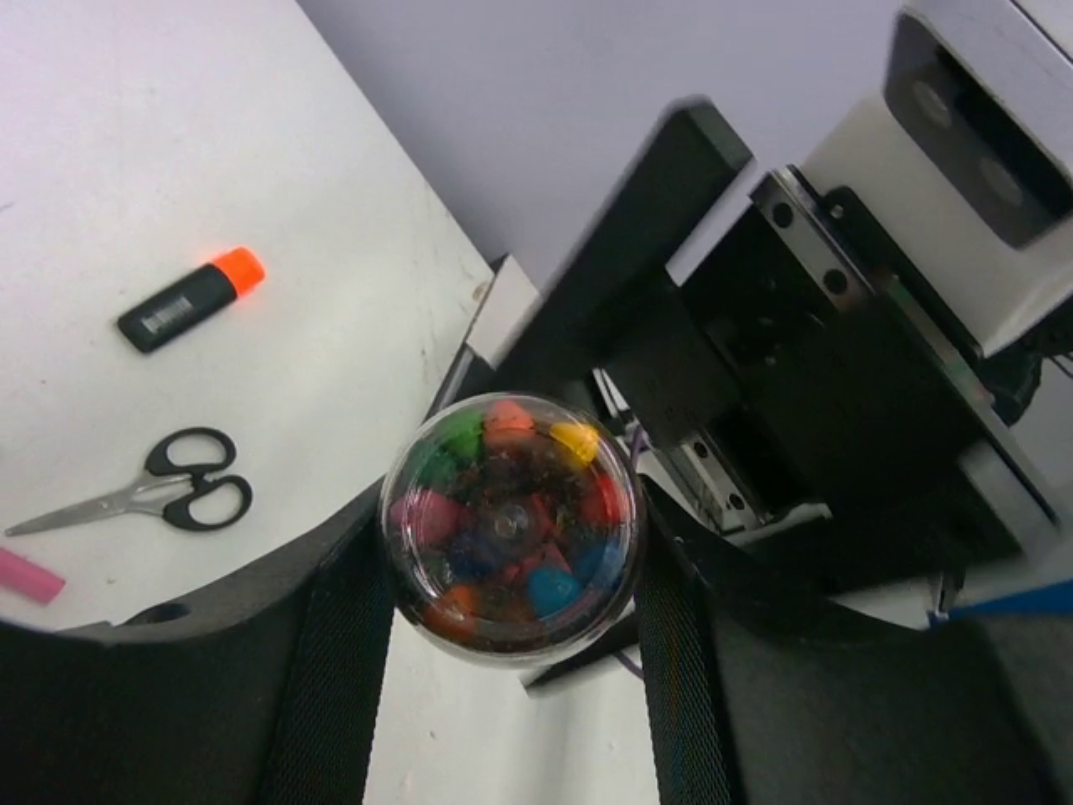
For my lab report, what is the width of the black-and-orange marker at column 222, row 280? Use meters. 0.027 m
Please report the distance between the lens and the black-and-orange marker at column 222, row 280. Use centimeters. 40.2 cm
